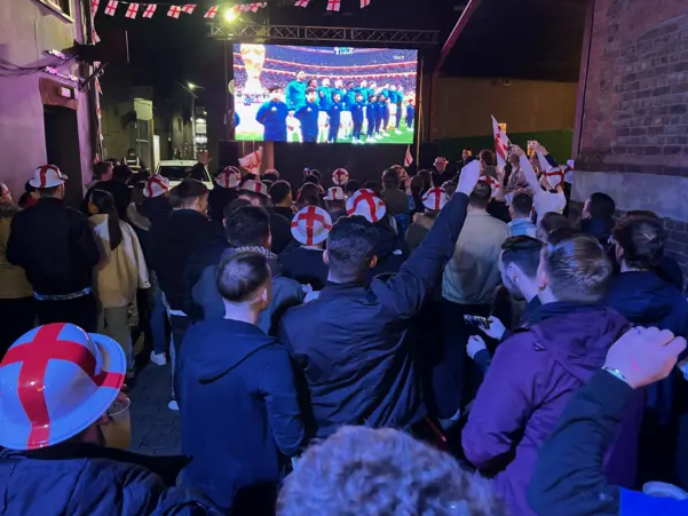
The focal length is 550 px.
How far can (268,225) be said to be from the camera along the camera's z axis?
144 inches

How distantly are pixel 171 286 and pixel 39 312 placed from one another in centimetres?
115

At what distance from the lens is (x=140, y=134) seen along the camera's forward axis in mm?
24537

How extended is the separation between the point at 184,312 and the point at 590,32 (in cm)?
658

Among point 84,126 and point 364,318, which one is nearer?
point 364,318

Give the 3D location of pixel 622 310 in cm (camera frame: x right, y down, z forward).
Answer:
(142, 27, 280)

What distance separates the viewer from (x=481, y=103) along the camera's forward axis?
1828 cm

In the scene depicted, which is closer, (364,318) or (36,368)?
(36,368)

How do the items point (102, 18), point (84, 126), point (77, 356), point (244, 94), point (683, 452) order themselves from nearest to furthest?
point (77, 356)
point (683, 452)
point (84, 126)
point (244, 94)
point (102, 18)

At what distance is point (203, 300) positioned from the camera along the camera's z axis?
11.8 ft

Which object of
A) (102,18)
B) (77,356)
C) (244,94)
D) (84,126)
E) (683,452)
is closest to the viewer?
(77,356)

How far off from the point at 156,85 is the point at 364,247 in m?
27.4

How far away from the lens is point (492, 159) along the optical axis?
11.5 metres

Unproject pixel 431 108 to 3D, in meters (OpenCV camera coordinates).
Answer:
(2.90, -5.00, 18.19)

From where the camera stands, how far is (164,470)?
1712 millimetres

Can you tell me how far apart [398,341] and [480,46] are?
13.6m

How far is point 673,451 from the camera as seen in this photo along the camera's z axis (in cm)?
307

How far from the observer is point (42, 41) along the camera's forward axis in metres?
8.81

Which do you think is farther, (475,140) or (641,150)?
(475,140)

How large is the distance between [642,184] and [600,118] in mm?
1419

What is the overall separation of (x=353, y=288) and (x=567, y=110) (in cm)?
1716

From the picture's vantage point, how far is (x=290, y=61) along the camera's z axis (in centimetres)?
1573

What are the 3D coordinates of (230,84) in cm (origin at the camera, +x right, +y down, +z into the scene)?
(-336, -516, 1611)
